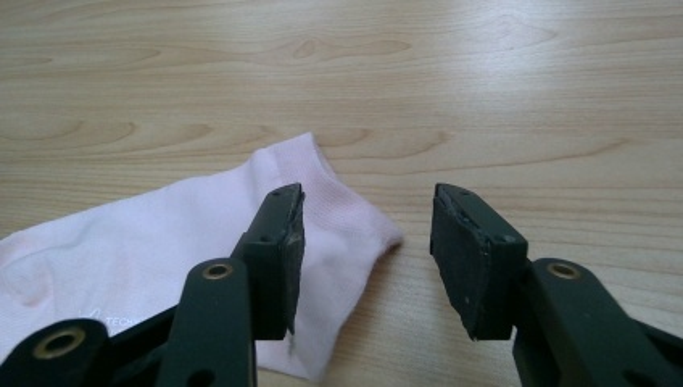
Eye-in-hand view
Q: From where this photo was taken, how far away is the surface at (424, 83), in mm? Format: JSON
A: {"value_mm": 168}
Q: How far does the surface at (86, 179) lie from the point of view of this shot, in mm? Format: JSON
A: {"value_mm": 185}
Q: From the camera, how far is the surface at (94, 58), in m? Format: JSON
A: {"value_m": 0.247}
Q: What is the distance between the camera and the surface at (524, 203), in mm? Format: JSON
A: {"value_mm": 128}
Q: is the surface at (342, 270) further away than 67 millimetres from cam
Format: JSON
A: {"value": true}
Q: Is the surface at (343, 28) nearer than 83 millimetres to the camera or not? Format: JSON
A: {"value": false}
